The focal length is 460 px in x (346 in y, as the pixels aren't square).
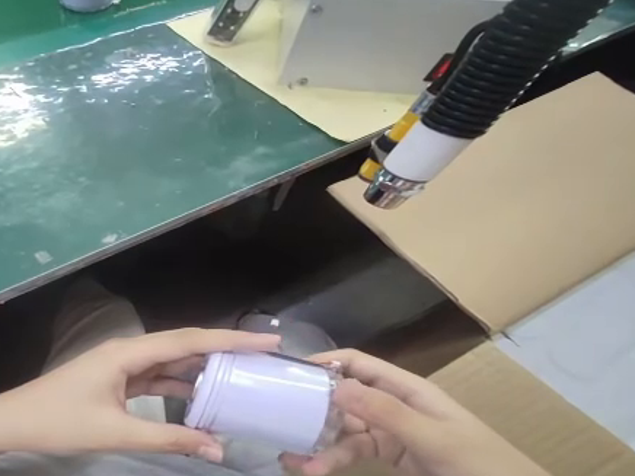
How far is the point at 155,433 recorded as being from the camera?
0.621ft

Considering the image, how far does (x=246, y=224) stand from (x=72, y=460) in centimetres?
75.8

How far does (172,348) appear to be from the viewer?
204mm

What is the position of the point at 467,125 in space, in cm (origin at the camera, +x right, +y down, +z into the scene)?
(5.8, -6.3, 23.7)

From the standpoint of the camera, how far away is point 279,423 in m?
0.204

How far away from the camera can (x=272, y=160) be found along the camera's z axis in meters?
0.370

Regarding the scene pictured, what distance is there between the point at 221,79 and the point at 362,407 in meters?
0.355

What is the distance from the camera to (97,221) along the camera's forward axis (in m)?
0.288

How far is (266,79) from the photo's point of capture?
0.419m

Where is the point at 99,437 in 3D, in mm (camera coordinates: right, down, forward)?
(-92, 119, 178)

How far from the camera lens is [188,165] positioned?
1.118 feet

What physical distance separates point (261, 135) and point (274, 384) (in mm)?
263

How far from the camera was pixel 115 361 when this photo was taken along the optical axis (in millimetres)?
195

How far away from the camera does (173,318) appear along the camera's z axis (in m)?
1.034

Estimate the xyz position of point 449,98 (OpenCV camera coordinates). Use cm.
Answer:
(4.9, -7.7, 23.1)
